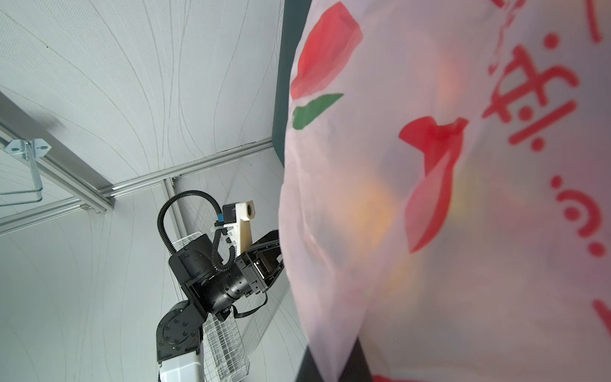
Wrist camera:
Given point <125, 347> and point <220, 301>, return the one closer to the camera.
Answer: Closer: point <220, 301>
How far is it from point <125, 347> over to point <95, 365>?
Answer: I'd say 7.2 centimetres.
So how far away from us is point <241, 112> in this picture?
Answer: Looks like 84.2 centimetres.
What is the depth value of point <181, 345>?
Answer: Roughly 42.7 centimetres.
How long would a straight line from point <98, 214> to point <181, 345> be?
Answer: Just about 63.6 centimetres.
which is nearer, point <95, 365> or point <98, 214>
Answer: Closer: point <95, 365>
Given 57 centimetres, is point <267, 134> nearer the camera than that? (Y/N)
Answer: N.
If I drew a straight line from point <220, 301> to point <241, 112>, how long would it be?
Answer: Approximately 57.9 centimetres.
